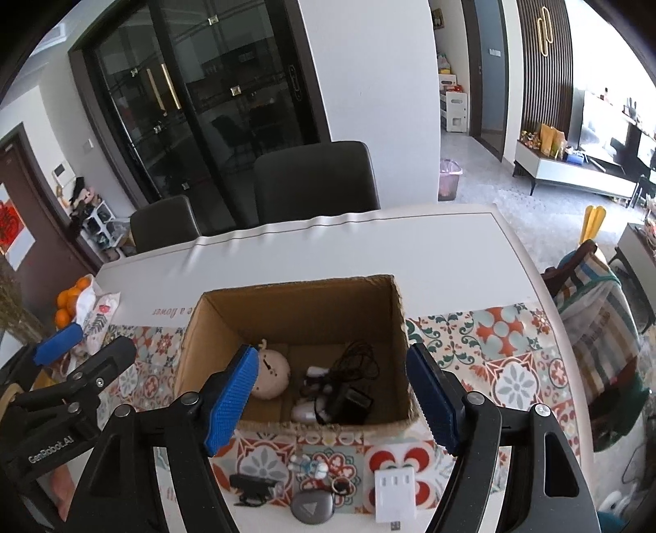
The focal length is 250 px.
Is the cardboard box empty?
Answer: No, it has items inside.
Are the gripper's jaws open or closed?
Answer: The gripper is open.
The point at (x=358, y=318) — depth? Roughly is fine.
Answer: about 31 cm
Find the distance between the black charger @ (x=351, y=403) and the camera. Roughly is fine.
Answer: about 29 cm
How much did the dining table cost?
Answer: Can't tell from the photo.
